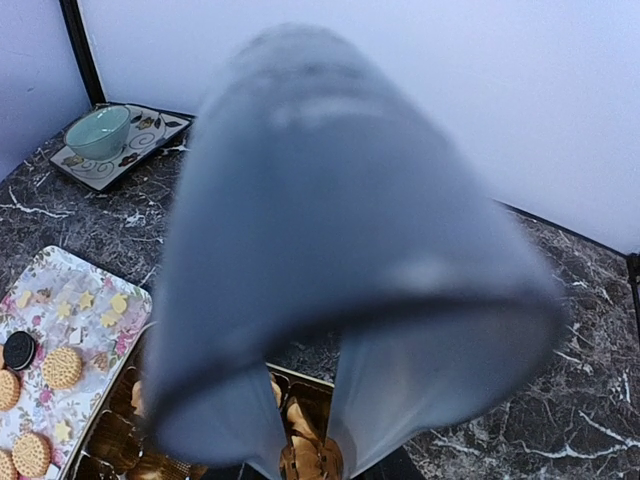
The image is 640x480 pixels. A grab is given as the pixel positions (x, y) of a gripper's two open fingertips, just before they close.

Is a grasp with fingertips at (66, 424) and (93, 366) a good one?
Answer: No

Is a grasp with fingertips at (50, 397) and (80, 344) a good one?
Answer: Yes

